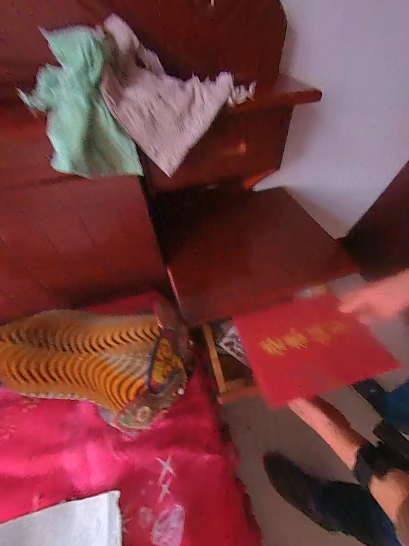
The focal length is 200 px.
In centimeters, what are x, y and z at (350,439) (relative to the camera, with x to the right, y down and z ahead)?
(23.0, 26.3, 31.5)

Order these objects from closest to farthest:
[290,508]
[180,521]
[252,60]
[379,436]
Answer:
1. [180,521]
2. [379,436]
3. [252,60]
4. [290,508]

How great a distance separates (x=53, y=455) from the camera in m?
0.29

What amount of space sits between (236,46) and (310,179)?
1.525 feet

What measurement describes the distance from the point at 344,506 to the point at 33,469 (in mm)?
854

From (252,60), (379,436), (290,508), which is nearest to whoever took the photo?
(379,436)

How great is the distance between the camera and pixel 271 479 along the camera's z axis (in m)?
0.67

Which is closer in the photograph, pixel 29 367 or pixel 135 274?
pixel 29 367

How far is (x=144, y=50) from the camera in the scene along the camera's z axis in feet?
0.96

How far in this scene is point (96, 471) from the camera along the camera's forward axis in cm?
28.0

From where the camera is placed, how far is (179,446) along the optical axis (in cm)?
32.2

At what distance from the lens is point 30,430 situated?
30.4 cm

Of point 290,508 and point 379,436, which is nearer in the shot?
point 379,436

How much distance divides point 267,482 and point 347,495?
0.24m

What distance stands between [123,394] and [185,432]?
0.15 m

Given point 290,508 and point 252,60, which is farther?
point 290,508

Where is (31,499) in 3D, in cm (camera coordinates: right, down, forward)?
(-23.0, 30.0, 26.5)

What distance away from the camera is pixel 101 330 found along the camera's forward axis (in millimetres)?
331

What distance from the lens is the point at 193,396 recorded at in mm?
404

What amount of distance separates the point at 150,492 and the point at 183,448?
0.07 m

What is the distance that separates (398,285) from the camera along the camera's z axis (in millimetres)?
340

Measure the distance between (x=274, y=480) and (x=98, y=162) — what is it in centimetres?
100.2

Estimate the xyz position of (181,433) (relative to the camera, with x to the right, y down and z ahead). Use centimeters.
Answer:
(-3.9, 27.4, 34.0)
